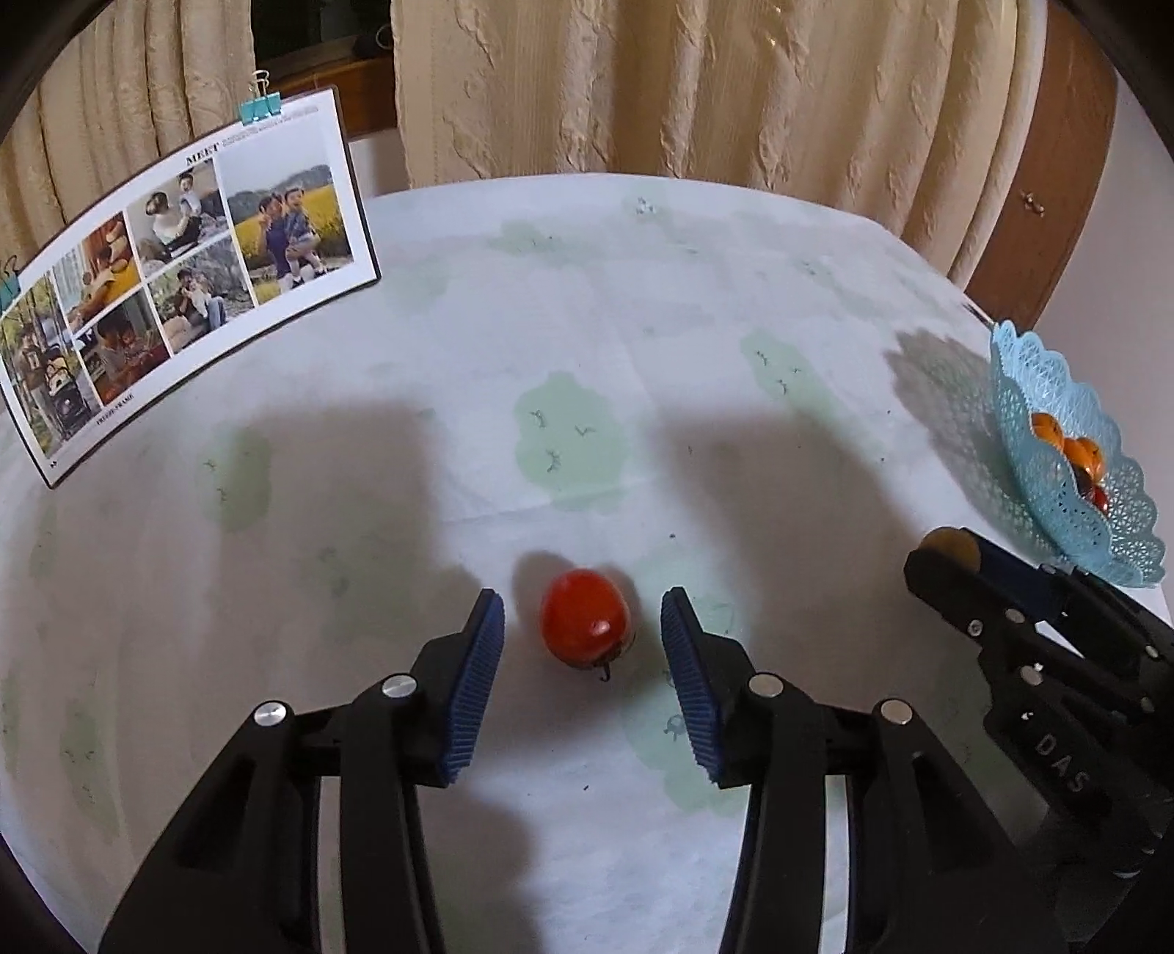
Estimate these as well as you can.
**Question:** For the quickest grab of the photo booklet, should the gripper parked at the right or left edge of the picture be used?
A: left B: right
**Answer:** A

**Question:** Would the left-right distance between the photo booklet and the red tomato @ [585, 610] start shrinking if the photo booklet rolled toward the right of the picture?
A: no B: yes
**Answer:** B

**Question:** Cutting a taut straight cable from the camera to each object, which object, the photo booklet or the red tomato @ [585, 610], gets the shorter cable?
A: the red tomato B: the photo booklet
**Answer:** A

